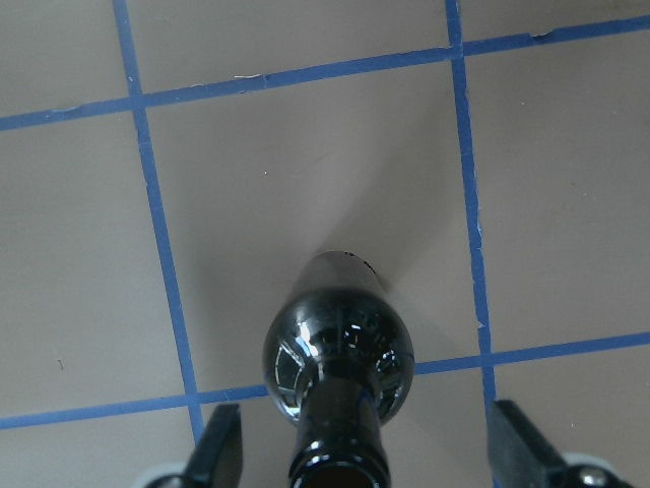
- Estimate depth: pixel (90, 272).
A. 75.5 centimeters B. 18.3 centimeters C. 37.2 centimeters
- C.
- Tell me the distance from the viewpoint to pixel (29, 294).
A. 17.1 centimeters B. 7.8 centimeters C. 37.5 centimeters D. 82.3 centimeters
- C.
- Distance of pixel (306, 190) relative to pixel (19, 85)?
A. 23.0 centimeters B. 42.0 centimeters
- A.
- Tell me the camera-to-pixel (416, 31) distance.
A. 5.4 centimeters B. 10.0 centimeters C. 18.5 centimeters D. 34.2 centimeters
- D.
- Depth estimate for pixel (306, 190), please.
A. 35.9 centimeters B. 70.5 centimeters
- A.
